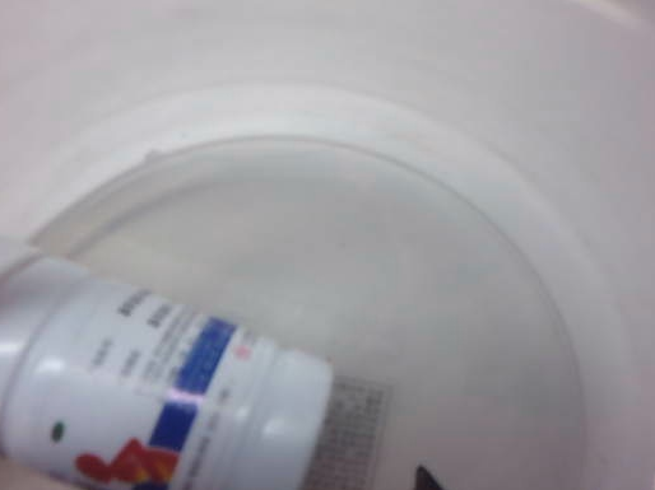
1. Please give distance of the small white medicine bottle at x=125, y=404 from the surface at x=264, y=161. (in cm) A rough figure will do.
6 centimetres.
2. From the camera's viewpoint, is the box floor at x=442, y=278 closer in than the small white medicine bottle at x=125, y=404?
No.
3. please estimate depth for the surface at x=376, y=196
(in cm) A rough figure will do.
12 centimetres.
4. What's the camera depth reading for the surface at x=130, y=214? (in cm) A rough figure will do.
12 centimetres.
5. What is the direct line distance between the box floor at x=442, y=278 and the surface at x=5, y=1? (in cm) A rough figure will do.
10 centimetres.
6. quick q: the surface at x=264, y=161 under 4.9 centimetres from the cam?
No.
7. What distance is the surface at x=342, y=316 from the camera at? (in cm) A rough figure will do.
12 centimetres.
